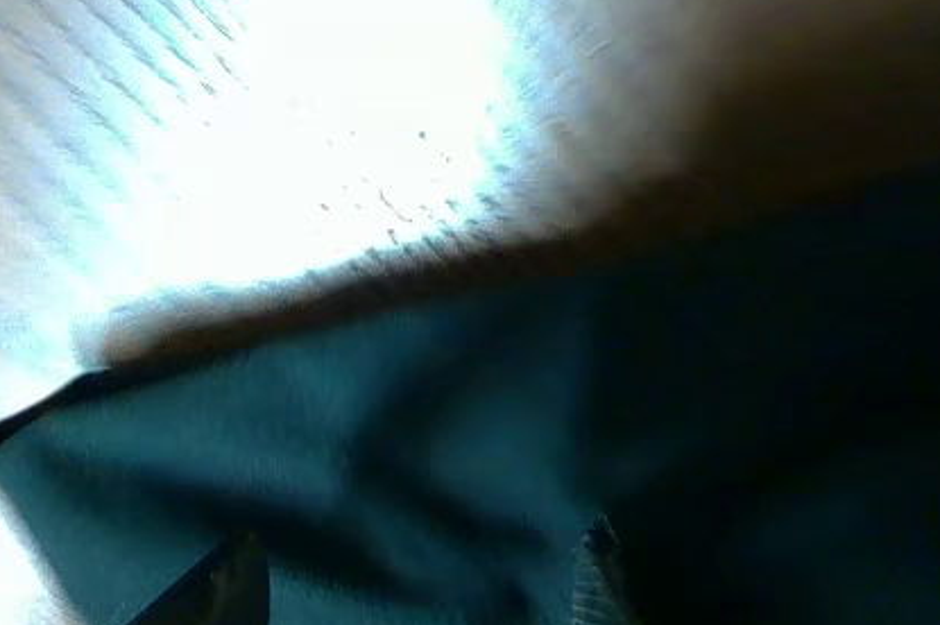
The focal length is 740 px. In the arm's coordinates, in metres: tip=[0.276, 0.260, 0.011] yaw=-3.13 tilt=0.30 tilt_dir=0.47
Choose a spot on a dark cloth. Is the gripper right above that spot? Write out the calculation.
Dark cloth: pixel (834, 392)
Where the gripper would land: (458, 484)
Error right in the image ≈ 0.044 m
Error up in the image ≈ 0.028 m
Image right, in the arm's axes = (cos(yaw), sin(yaw)) = (cos(-3.13), sin(-3.13)) = (-1.000, -0.012)
Image up, in the arm's axes = (-sin(yaw), cos(yaw)) = (0.012, -1.000)
Move = error right · image right + error up · image up = 0.044 · (-1.000, -0.012) + 0.028 · (0.012, -1.000) = (-0.044, -0.029) m
Target = tip + move = (0.276, 0.260) + (-0.044, -0.029) = (0.232, 0.231) m
Distance to move = √((-0.044)² + (-0.029)²) = 0.053 m
Lined up (within 0.02 m)? 0.053 ≥ 0.02, so no
